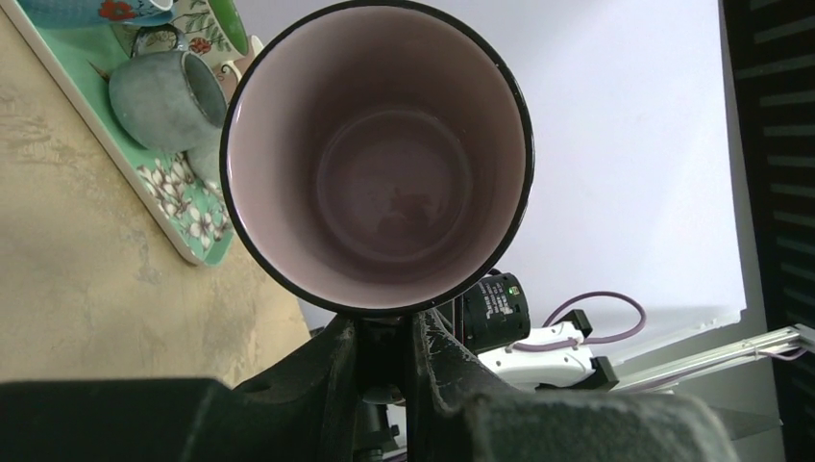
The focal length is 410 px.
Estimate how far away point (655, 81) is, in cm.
78.7
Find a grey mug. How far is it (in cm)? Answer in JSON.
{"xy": [168, 100], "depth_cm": 38.5}
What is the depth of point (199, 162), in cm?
51.0
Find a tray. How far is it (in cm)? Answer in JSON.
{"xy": [77, 52], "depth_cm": 38.0}
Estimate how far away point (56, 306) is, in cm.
29.1
